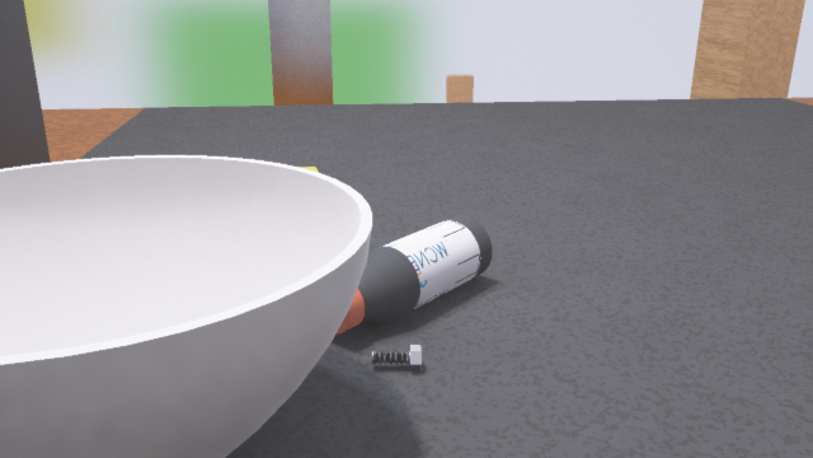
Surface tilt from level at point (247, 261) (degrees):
57
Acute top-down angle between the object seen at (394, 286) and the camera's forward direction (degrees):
40
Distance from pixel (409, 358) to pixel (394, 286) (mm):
51
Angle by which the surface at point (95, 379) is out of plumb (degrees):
8
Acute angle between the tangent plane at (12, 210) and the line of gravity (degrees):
19
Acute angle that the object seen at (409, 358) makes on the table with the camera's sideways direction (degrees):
0
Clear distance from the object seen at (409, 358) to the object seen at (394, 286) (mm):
22
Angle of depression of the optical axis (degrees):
19
